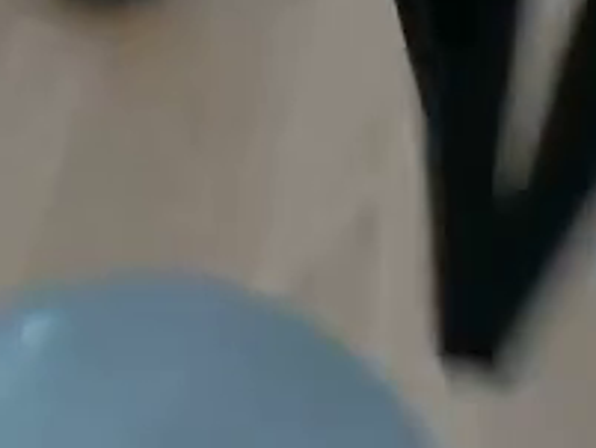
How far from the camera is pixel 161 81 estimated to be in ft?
1.423

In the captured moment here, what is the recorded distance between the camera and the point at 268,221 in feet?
1.281

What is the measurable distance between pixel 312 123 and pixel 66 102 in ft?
0.352

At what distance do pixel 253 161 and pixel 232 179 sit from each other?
0.013 meters

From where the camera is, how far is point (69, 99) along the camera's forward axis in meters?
0.422

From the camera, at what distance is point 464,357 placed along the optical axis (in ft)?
0.507

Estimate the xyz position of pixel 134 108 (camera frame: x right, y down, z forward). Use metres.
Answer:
(-0.072, -0.050, 0.422)

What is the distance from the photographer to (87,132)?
0.411 meters

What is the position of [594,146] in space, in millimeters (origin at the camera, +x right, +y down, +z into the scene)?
(43, -11, 151)

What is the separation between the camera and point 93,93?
42.5 centimetres

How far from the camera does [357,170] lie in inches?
16.24

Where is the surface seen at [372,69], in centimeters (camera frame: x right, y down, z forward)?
(3.1, -6.7, 45.0)

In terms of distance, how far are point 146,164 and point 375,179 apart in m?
0.095

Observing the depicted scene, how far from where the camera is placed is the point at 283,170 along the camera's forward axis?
408 millimetres

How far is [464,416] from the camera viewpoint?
34.5cm
